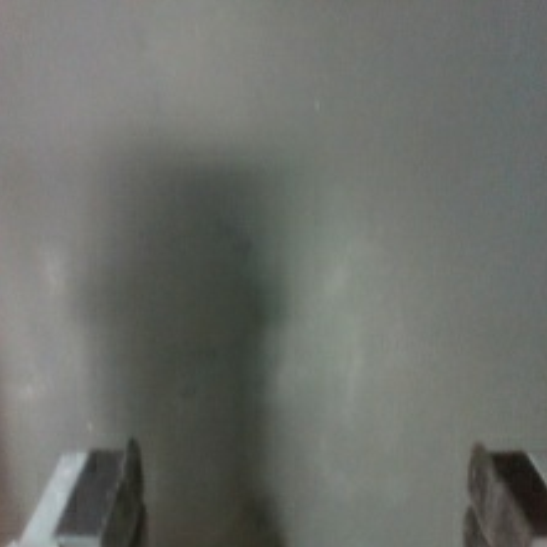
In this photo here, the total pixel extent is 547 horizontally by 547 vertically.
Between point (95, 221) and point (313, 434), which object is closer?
point (95, 221)

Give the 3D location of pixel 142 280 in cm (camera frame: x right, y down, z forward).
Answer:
(-4.7, 0.1, 14.2)

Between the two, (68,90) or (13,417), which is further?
(13,417)

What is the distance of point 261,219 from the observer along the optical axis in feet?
0.453

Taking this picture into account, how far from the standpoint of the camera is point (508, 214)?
0.145 m

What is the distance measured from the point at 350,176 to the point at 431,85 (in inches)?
1.22

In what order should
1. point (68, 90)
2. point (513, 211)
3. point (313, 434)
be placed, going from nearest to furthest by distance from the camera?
point (68, 90) < point (513, 211) < point (313, 434)

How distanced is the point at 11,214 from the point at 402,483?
170 mm

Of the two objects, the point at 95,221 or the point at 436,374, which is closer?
the point at 95,221

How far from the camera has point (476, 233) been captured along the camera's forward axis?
0.147m

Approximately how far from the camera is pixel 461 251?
14.9 cm

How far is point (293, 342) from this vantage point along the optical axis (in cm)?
15.5

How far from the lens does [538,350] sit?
6.53 inches

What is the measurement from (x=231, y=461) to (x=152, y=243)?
2.61 inches

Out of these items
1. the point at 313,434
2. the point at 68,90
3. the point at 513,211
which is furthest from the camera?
the point at 313,434

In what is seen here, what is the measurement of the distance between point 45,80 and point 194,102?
44 millimetres

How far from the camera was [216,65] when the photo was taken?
0.122 metres

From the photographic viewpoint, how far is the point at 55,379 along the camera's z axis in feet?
0.498

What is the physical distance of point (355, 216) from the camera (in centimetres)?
14.1

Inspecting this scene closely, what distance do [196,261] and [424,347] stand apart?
0.094 meters

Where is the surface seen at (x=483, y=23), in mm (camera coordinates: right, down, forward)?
(67, -45, 124)

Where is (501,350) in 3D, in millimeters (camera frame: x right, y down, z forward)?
(96, 18, 165)

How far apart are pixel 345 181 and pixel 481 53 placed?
0.049 meters
